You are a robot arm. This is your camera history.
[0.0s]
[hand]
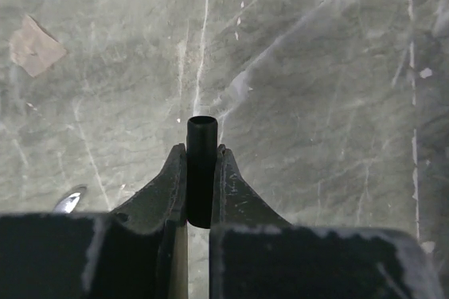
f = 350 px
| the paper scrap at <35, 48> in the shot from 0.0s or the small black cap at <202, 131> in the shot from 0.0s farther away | paper scrap |
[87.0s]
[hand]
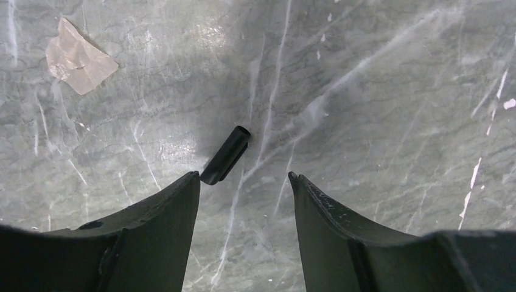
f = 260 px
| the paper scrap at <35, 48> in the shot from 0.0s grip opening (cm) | 3 |
